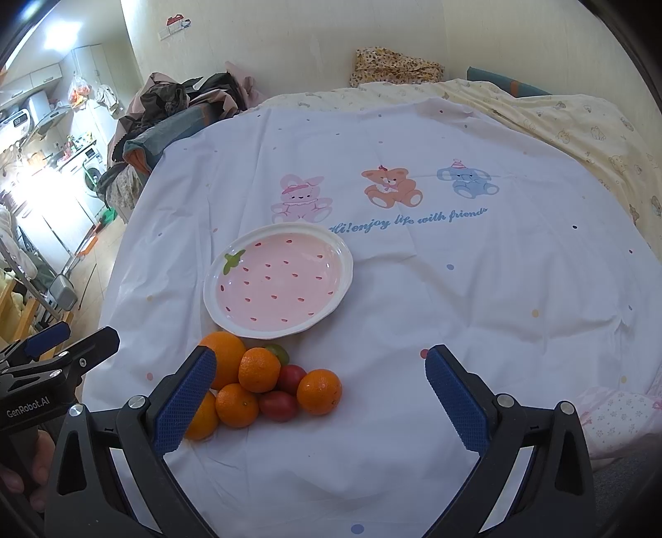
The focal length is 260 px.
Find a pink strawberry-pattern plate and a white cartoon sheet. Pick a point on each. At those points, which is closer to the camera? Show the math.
Pink strawberry-pattern plate: at (277, 277), depth: about 35.2 cm
White cartoon sheet: at (476, 290), depth: about 27.4 cm
Compare the depths: 27.4 < 35.2
Closer: white cartoon sheet
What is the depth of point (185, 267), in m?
0.366
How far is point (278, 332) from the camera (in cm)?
26.4
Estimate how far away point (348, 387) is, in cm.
23.0
